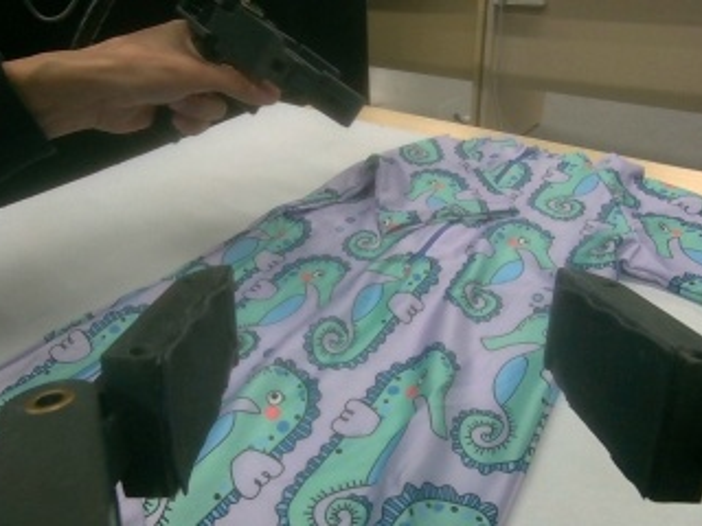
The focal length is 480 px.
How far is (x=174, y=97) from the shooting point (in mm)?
311

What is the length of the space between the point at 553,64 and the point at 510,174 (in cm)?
146.0

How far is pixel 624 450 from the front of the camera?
0.079 meters

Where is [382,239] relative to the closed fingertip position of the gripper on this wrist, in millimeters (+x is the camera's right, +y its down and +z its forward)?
(17, -25, 261)

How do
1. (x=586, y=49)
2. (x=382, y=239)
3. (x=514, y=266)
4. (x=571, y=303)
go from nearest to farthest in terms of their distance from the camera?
1. (x=571, y=303)
2. (x=514, y=266)
3. (x=382, y=239)
4. (x=586, y=49)

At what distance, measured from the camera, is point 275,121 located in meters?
0.616

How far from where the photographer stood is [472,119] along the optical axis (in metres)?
1.892

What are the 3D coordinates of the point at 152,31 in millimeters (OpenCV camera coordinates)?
(-131, -153, 313)

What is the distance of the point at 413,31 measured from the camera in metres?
1.867

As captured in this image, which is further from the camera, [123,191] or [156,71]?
[123,191]

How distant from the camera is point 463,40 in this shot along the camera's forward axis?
176.0cm

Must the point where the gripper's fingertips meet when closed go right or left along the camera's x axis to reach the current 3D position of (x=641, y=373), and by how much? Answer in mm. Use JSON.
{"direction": "right", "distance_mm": 37}

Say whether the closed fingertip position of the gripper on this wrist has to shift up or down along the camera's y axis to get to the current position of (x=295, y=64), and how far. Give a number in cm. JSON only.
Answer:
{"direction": "up", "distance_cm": 13.0}

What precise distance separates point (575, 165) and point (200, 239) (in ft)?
1.114

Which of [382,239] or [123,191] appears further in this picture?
[123,191]

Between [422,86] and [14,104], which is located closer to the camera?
[14,104]

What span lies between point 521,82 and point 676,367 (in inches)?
74.80

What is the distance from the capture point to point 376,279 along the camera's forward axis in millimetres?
325

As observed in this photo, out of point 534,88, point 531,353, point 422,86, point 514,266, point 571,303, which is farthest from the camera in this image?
point 422,86

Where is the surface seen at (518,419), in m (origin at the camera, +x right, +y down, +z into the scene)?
(0.079, 0.074, 0.225)

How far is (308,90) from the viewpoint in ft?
1.015

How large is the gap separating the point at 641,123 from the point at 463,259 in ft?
7.793

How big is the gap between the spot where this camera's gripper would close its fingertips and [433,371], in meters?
0.147

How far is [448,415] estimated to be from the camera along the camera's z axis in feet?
0.756

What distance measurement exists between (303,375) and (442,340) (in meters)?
0.081

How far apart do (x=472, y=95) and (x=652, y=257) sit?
1.704 m

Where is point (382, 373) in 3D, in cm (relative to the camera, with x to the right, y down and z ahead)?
(1.8, 6.1, 26.5)
